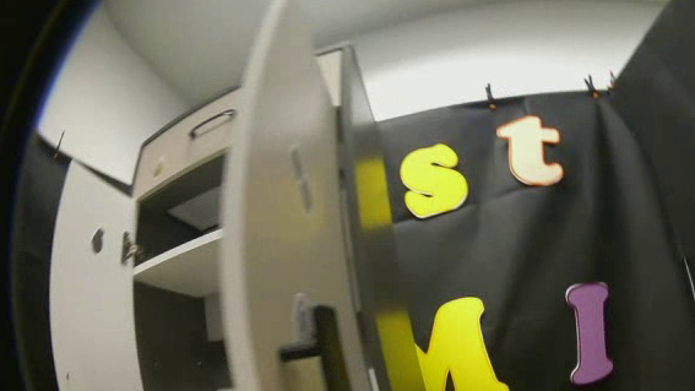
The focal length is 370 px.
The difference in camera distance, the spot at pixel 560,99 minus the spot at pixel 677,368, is forty-three centimetres.
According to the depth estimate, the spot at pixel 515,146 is ninety-nine centimetres from the camera.
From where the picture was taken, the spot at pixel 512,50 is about one hundred eighteen centimetres away.
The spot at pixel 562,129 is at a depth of ninety-eight centimetres.
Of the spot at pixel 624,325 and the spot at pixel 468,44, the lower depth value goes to the spot at pixel 624,325.
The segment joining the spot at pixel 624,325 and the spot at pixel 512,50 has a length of one hundred thirteen centimetres.
